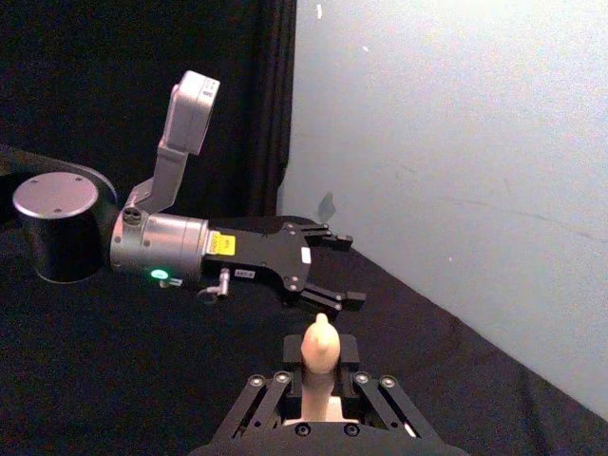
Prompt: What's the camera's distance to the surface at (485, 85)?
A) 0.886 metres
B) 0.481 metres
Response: B)

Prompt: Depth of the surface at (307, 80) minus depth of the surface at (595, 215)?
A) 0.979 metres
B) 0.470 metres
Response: B)

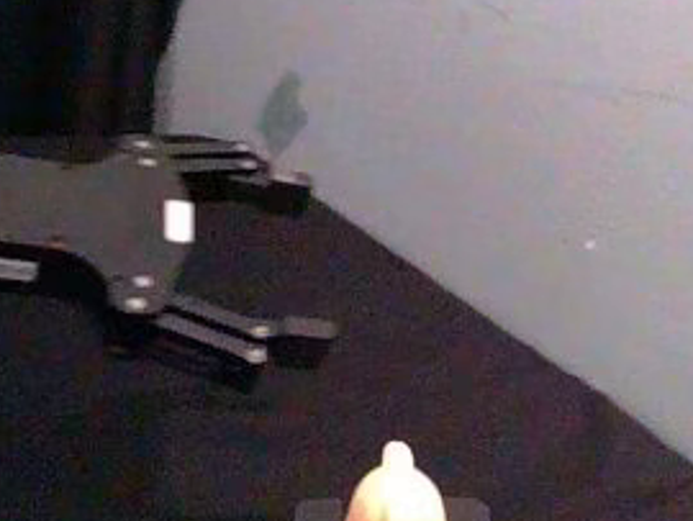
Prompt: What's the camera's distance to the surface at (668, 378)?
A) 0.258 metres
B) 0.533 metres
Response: B)

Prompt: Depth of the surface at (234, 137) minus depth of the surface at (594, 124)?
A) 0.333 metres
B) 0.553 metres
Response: A)

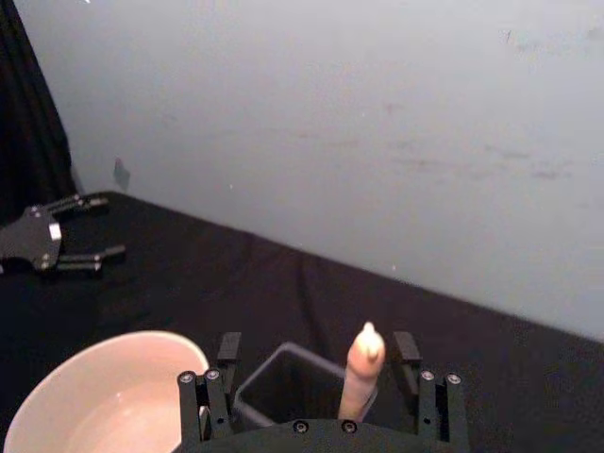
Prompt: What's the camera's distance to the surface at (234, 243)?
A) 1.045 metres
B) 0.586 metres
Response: B)

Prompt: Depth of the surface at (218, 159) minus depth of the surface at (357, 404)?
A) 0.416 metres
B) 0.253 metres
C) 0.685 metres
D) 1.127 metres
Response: A)

